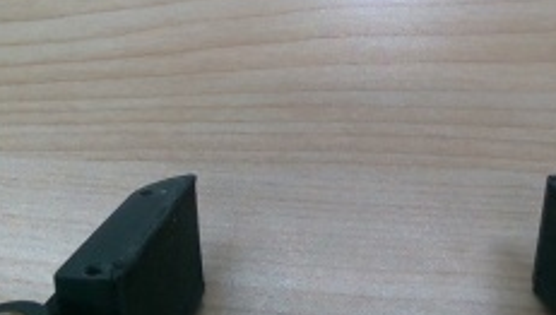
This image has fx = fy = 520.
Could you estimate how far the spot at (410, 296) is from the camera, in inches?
approximately 3.9in
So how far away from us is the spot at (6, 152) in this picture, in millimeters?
approximately 126mm
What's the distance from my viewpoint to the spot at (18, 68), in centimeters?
approximately 14.0cm
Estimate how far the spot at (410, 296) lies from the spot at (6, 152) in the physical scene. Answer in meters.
approximately 0.097m
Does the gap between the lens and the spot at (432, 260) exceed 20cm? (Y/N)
N
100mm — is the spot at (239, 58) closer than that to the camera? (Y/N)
N
